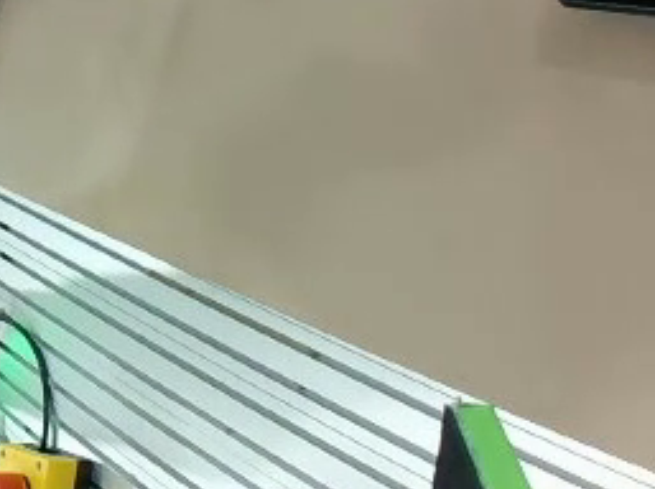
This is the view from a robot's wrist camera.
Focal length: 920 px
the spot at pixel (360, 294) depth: 52.0 cm.
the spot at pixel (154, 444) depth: 80.3 cm.
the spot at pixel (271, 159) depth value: 57.4 cm.
